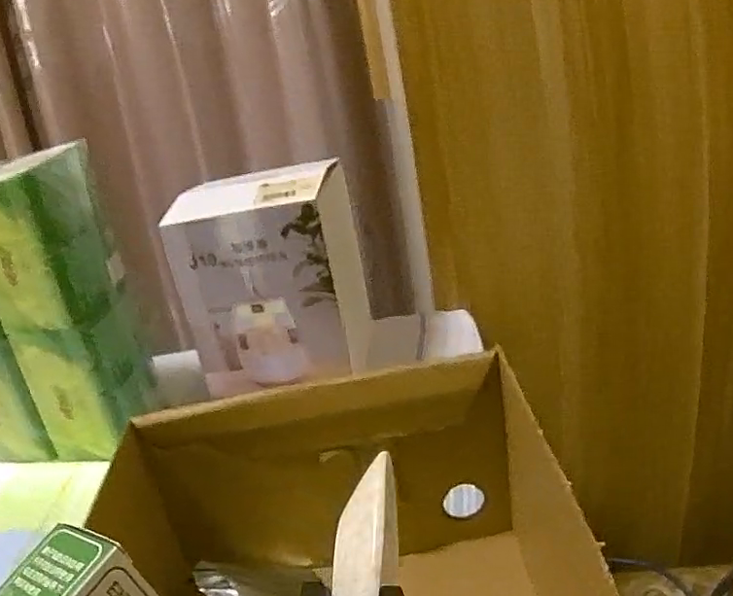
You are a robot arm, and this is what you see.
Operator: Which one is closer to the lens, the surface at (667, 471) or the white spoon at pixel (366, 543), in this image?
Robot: white spoon at pixel (366, 543)
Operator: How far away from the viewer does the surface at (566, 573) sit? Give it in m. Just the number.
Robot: 0.288
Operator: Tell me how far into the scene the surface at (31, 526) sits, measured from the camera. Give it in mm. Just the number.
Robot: 518
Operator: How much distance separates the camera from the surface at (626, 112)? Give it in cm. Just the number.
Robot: 66.5
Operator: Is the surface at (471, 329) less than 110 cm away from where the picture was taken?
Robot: yes
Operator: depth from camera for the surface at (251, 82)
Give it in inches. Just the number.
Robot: 56.4
